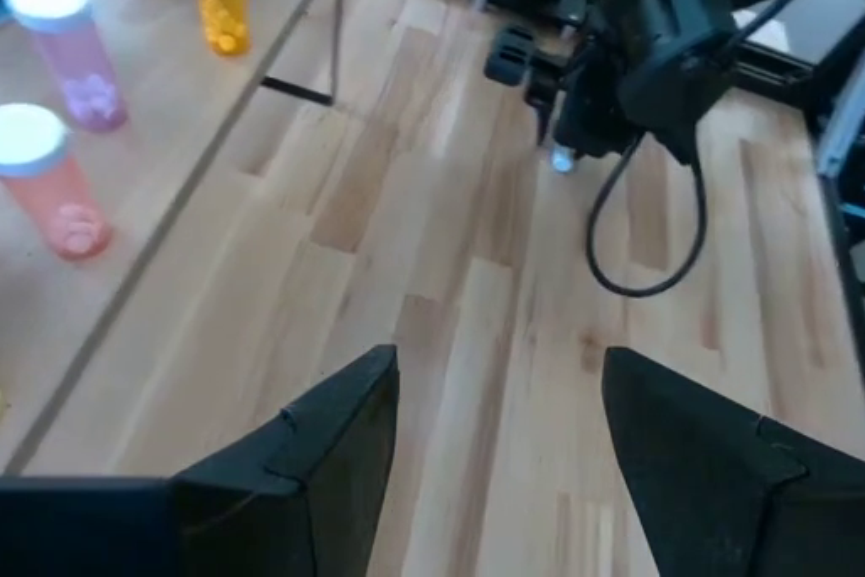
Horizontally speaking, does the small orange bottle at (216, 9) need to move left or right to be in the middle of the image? Right.
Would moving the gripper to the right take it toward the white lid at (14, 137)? No.
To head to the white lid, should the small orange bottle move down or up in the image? Down.
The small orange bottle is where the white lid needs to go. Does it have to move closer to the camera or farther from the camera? Farther.
